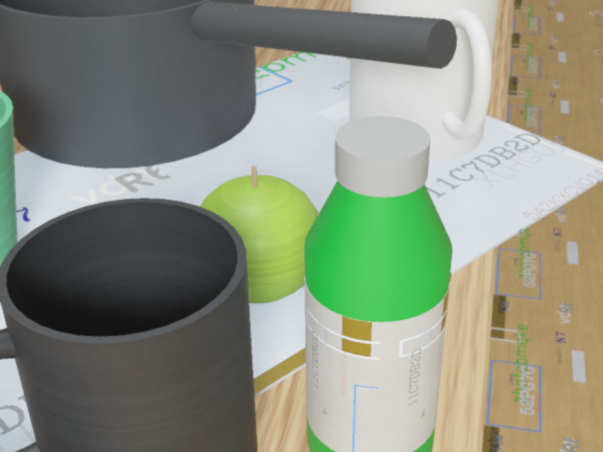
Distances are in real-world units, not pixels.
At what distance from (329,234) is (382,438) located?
0.270ft

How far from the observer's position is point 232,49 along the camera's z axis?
1.750ft

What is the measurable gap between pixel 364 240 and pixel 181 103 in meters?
0.271

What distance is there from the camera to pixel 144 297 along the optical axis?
34.8cm

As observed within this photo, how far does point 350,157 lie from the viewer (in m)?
0.270

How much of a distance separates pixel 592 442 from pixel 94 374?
147.0 centimetres

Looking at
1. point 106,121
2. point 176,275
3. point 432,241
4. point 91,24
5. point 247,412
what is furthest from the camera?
point 106,121

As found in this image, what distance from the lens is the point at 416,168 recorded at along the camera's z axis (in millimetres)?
272

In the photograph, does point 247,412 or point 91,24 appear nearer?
point 247,412

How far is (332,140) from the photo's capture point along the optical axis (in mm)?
560

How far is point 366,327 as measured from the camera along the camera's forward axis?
0.949 ft

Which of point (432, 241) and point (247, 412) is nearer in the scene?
point (432, 241)

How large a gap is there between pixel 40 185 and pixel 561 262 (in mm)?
1690

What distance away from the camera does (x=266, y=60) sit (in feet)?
2.210

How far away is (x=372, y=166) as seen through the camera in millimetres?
268

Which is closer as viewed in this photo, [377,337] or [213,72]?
[377,337]

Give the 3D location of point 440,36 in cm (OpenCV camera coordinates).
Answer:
(6.1, -8.4, 38.8)

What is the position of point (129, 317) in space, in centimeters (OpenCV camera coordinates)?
(-6.9, 3.7, 35.2)

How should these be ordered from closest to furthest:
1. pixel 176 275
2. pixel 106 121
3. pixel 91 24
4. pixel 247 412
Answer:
pixel 247 412 < pixel 176 275 < pixel 91 24 < pixel 106 121

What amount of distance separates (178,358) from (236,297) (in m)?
0.027

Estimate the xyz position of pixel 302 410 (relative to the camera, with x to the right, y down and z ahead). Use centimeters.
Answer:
(0.1, 7.6, 36.6)

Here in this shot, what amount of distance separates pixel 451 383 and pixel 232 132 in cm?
24.9

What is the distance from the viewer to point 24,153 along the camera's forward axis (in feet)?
1.811
